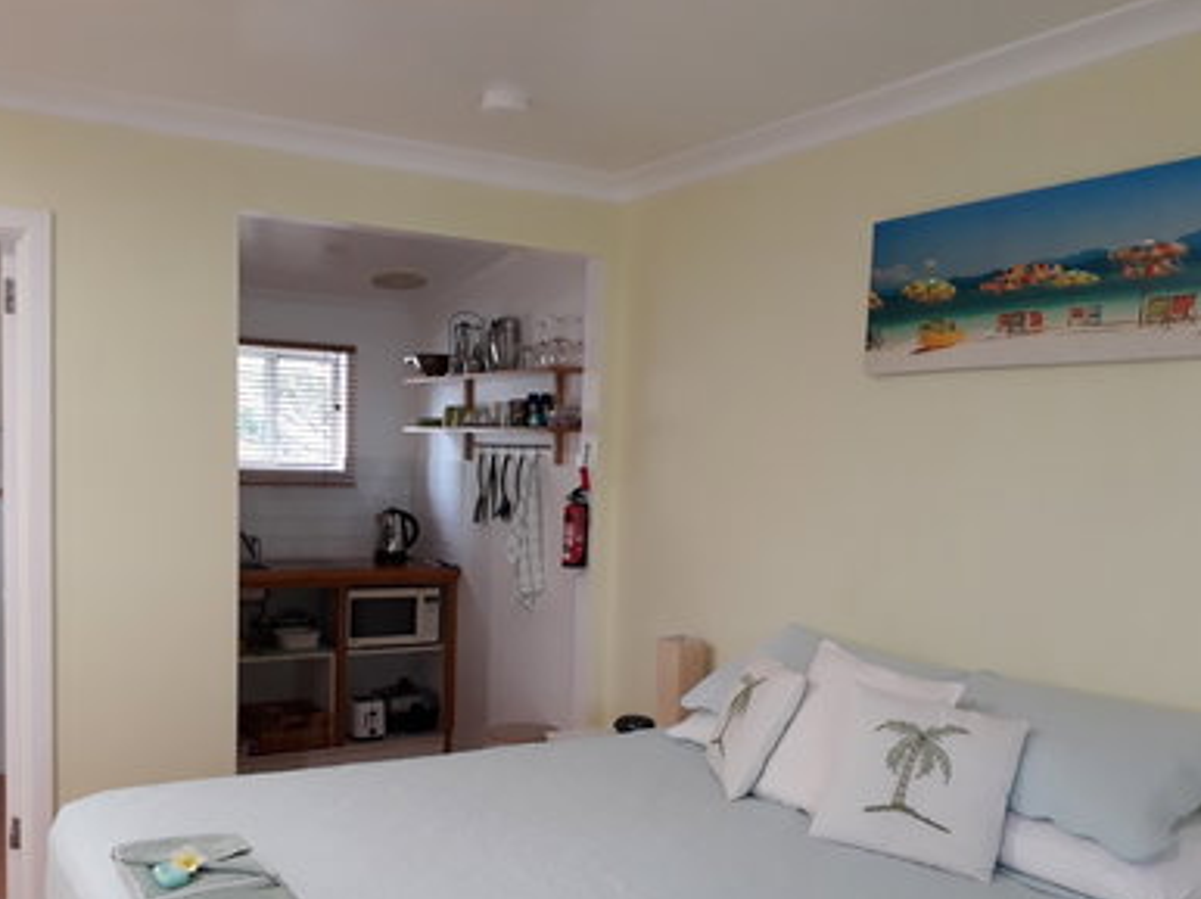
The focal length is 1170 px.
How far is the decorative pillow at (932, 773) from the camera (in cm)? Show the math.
Edge pixels: (827, 763), (1007, 810)
Real span ≈ 38.3 cm
Span in pixels = sqrt((1007 - 827)^2 + (810 - 763)^2) = 186 px
Distance = focal length * real span / span in pixels = 1170 * 38.3 / 186 = 240.9 cm
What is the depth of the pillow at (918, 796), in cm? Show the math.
Edge pixels: (829, 762), (1007, 808)
Real span ≈ 38.0 cm
Span in pixels = sqrt((1007 - 829)^2 + (808 - 762)^2) = 184 px
Distance = focal length * real span / span in pixels = 1170 * 38.0 / 184 = 241.6 cm
